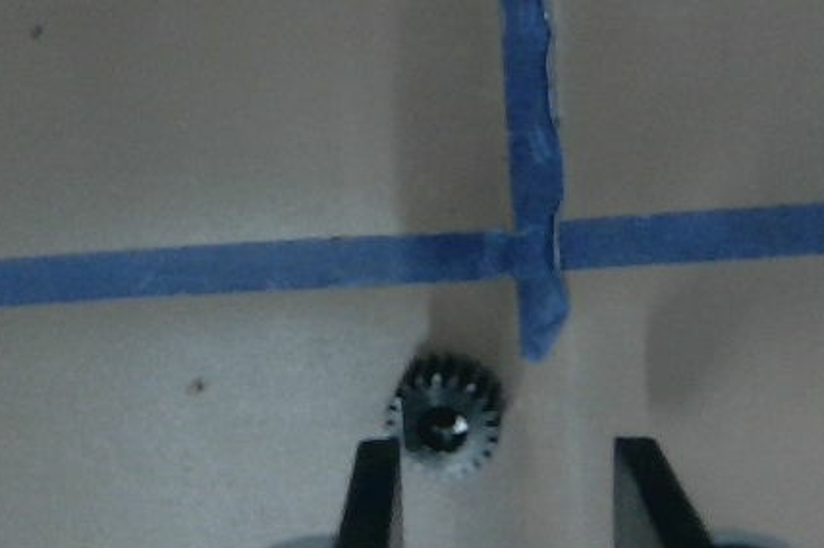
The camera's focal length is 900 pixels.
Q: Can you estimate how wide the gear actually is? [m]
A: 0.022
